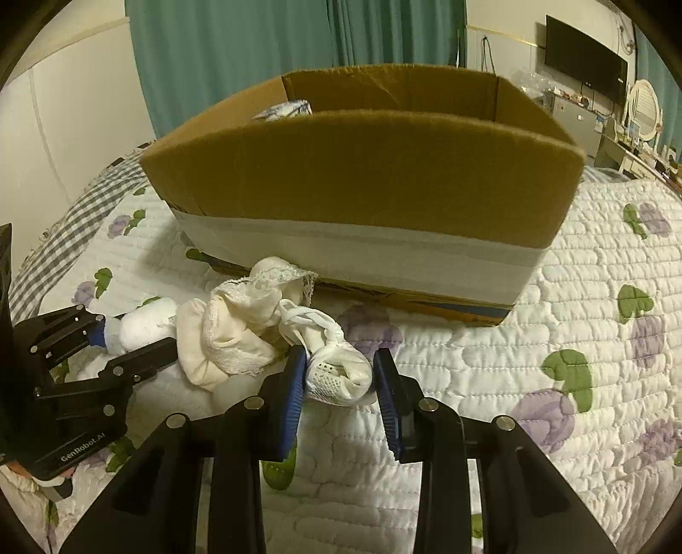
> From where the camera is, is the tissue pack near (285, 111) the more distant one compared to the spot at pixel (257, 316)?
Yes
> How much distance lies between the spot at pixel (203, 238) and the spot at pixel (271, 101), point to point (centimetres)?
Roughly 15.6 centimetres
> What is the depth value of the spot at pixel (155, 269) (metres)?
Roughly 0.206 metres
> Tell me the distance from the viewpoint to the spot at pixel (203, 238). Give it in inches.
Roughly 5.9 inches
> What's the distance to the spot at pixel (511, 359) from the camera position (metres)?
Roughly 0.121 metres
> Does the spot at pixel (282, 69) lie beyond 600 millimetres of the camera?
Yes
